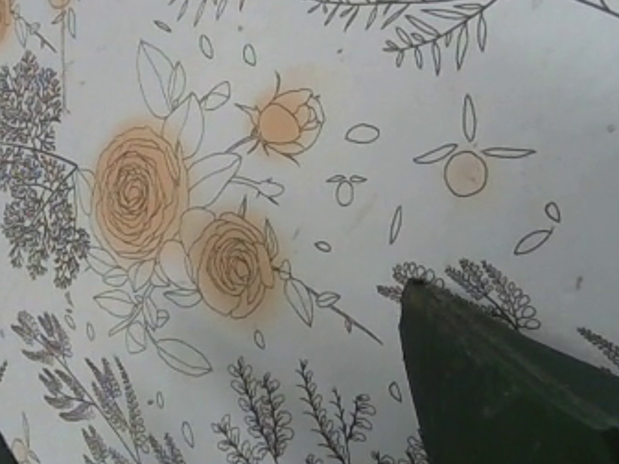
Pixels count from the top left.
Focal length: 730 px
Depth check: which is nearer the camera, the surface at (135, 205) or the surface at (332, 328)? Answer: The surface at (332, 328) is closest.
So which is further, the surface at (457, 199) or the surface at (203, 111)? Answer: The surface at (203, 111) lies farther out.
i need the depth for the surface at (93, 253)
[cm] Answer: 21.7 cm or so.
